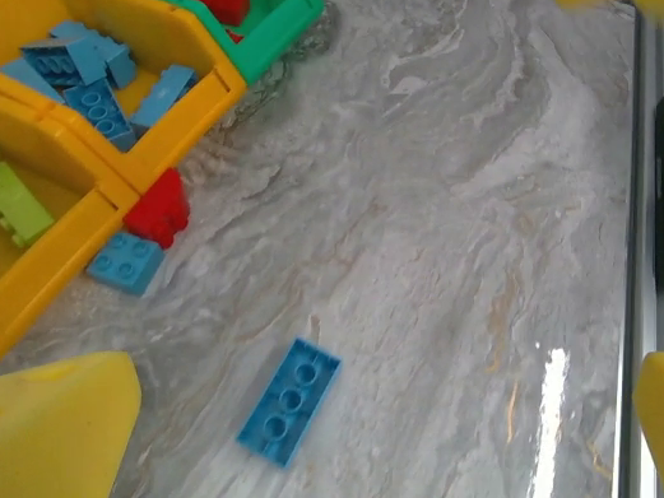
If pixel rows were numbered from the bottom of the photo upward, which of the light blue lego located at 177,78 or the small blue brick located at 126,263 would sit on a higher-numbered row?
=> The light blue lego.
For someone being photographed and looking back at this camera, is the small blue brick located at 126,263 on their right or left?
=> Right.
